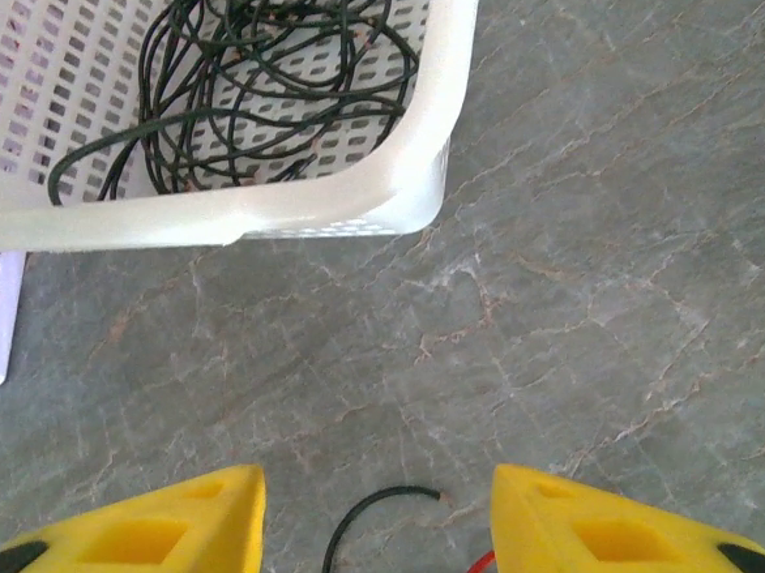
- fingertip-to-white basket at 46,56 displacement (cm; positive means right and up and forward): -18.1, 7.0, 23.7
